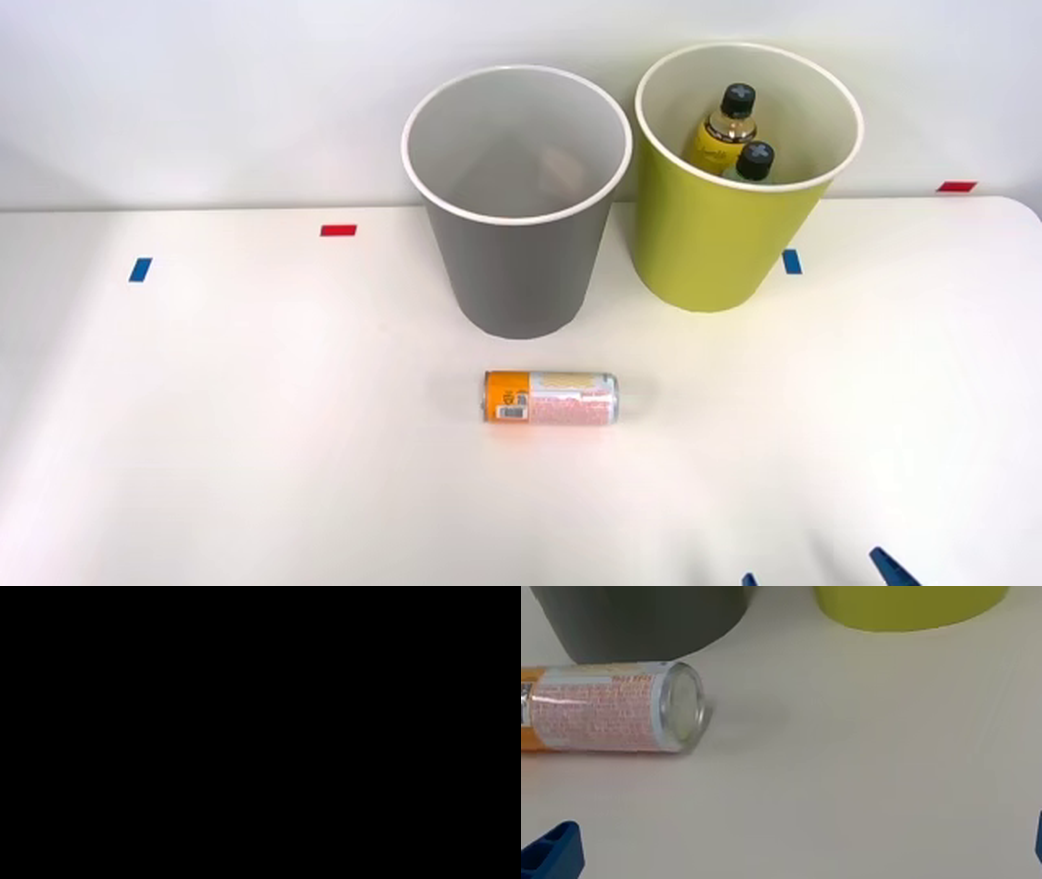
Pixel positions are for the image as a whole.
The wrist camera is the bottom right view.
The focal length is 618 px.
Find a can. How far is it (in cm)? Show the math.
Location: (592, 706)
Endpoints: (589, 666), (592, 752)
Apparent size = sqrt((592 - 589)^2 + (752 - 666)^2) = 86 px
Physical size ≈ 5.1 cm
Distance = focal length * physical size / apparent size = 618 * 5.1 / 86 = 36.6 cm
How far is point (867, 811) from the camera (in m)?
0.303
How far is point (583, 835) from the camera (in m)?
0.319
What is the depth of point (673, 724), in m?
0.345
